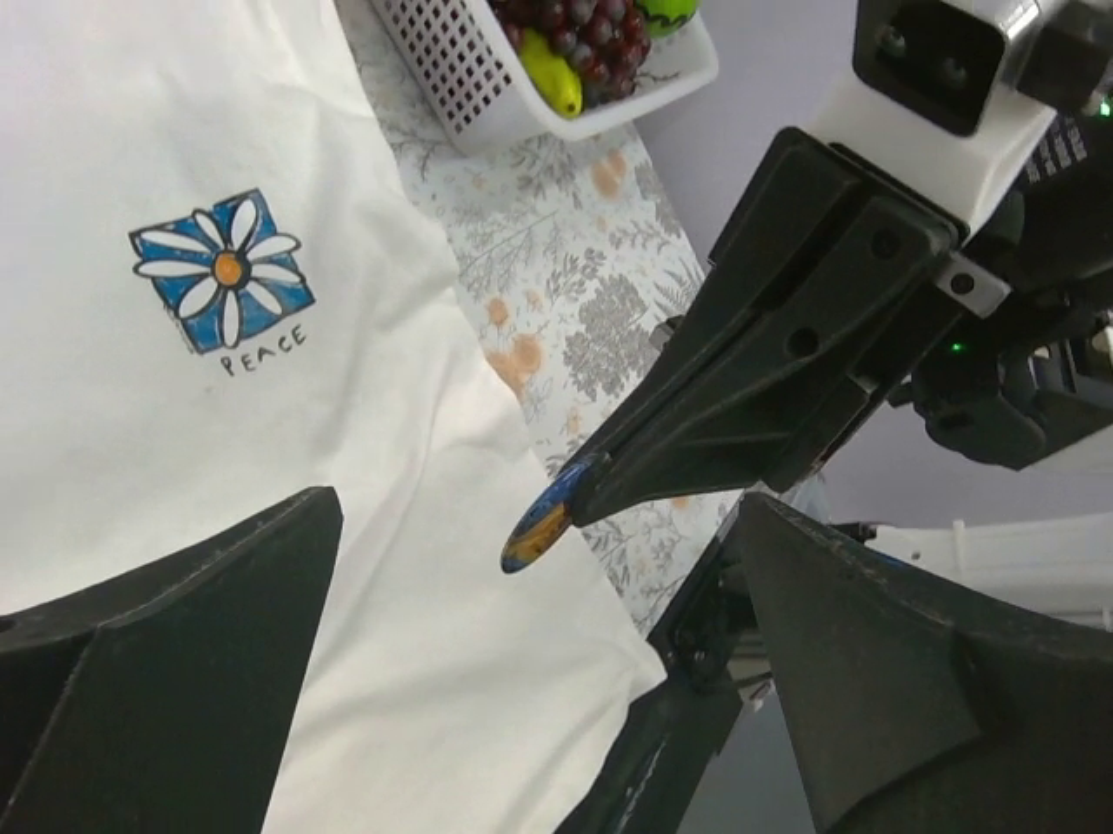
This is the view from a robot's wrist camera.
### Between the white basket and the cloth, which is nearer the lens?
cloth

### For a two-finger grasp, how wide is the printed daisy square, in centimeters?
7.6

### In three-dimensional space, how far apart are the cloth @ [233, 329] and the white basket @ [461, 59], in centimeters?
24.2

